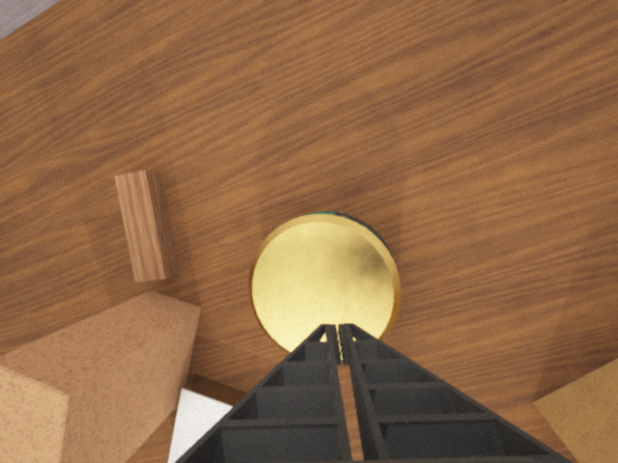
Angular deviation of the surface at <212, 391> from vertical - 0 deg
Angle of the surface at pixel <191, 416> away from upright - 90 deg
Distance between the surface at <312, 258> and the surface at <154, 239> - 11.1cm
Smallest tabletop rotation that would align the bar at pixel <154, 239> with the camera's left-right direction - 82 deg
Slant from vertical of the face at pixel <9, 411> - 90 deg
